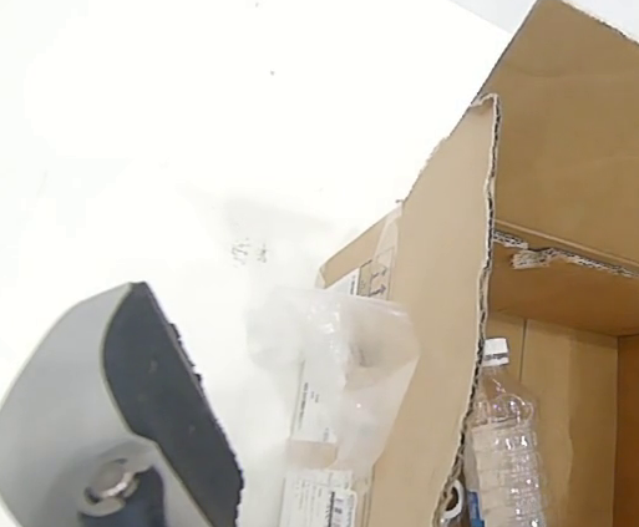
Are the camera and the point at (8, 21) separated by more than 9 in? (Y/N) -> Y
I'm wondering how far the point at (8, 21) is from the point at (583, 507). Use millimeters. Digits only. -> 553
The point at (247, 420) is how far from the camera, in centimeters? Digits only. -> 42
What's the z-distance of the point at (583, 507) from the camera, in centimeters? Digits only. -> 47
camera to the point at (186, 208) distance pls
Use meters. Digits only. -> 0.44
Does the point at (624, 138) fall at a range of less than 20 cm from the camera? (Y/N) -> N
